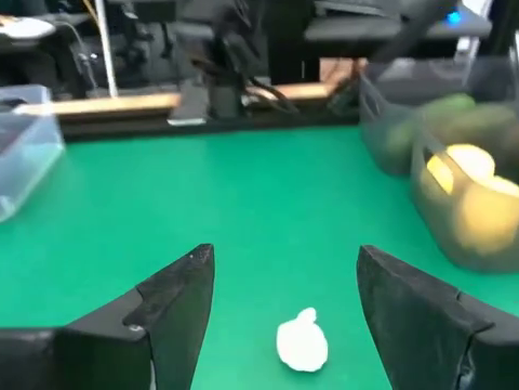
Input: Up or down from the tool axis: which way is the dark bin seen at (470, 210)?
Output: down
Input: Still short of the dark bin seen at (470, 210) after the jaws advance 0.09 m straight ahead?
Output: Yes.
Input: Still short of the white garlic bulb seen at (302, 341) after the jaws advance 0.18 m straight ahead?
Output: No.
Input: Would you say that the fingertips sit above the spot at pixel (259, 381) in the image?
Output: Yes.
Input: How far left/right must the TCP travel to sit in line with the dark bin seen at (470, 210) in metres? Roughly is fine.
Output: right by 0.15
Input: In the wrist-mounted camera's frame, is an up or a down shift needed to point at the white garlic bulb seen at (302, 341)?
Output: down
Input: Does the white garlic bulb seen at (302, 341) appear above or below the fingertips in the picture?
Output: Below.
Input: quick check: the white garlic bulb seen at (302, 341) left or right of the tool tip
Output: right
